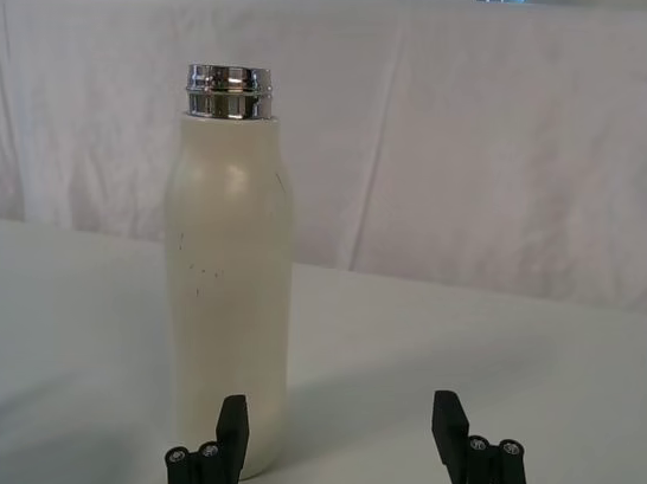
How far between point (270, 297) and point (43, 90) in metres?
0.586

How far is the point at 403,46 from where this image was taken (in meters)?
0.521

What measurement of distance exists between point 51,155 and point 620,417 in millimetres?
742

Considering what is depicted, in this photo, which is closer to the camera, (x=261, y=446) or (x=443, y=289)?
(x=261, y=446)

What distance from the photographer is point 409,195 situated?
0.570m

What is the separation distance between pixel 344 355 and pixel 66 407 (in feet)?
0.696

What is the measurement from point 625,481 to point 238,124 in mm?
313

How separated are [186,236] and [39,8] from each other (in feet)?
1.891

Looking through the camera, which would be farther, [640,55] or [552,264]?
[552,264]

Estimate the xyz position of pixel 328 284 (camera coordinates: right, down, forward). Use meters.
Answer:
(0.006, 0.049, 0.534)

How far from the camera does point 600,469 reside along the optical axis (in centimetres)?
29.3

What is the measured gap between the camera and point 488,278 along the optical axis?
584 mm

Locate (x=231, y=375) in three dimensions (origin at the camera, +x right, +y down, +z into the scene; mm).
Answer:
(-48, 71, 243)

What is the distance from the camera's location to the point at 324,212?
0.600 meters

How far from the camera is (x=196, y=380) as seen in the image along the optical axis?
0.247m

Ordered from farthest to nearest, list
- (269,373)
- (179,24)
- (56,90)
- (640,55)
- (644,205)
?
(56,90)
(179,24)
(644,205)
(640,55)
(269,373)

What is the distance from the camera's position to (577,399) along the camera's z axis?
35.9 cm

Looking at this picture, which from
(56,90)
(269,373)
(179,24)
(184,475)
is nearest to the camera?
(184,475)

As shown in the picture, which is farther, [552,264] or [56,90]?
[56,90]

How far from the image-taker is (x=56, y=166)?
2.214ft

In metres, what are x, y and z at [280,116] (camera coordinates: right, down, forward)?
(-0.053, -0.154, 0.576)

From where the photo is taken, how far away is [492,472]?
0.472 ft

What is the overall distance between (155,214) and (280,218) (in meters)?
0.487
